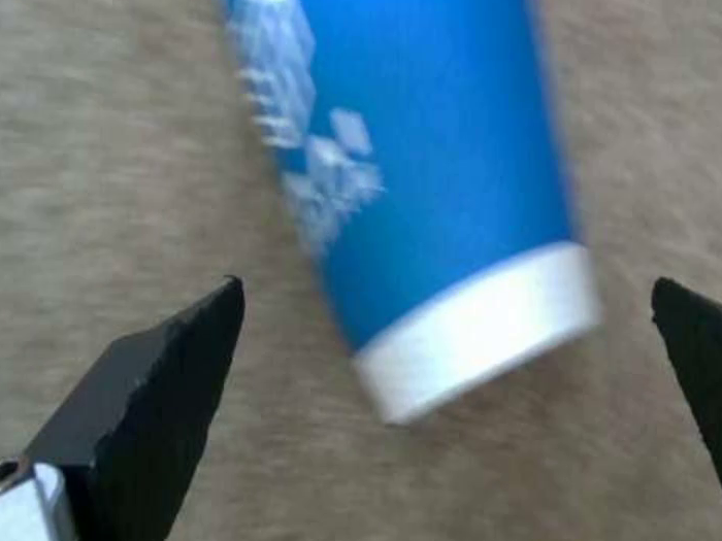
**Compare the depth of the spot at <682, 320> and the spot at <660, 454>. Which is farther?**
The spot at <660, 454>.

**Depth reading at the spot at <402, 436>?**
Around 0.169 m.

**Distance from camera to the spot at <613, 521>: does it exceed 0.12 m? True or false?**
True.

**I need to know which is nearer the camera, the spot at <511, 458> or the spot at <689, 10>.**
The spot at <511, 458>.

